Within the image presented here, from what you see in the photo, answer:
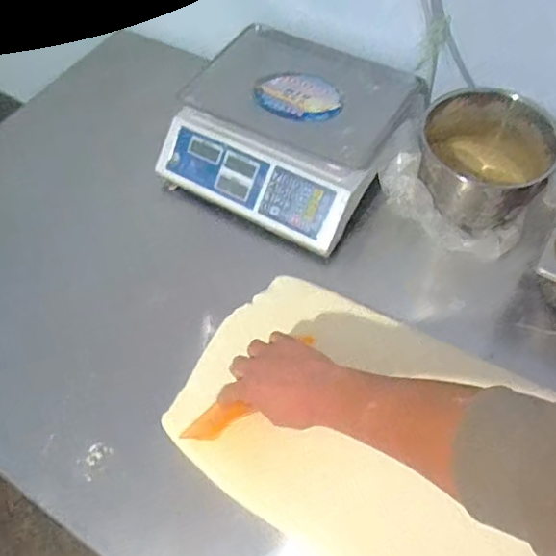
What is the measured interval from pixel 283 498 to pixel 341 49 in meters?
0.720

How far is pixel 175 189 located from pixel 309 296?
1.059 ft

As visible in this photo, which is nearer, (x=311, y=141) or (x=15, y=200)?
(x=311, y=141)

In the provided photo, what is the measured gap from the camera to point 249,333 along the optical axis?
0.785 m

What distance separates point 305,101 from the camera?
0.894m

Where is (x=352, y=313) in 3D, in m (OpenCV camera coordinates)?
(0.104, 0.049, 0.777)

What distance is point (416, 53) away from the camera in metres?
0.862

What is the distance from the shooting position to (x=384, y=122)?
0.841 meters

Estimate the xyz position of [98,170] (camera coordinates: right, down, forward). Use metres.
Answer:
(-0.344, -0.206, 1.072)

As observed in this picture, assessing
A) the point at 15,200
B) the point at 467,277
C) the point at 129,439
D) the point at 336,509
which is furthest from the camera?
the point at 15,200

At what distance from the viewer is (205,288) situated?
836 millimetres

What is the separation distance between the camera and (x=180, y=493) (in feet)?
2.280

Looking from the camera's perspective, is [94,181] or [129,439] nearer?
[129,439]

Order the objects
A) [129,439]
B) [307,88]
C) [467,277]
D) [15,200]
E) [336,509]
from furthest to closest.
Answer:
[15,200], [307,88], [467,277], [129,439], [336,509]

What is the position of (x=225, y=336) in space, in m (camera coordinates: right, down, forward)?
(-0.074, 0.082, 0.783)

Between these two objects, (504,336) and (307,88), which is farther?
(307,88)

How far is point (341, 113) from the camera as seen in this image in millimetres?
870

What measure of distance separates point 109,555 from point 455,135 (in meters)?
0.808

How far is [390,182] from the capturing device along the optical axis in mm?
842

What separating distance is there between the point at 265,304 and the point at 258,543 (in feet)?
1.012

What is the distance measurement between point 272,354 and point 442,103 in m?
0.563

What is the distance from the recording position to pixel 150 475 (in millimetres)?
706

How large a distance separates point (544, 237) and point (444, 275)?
5.80 inches
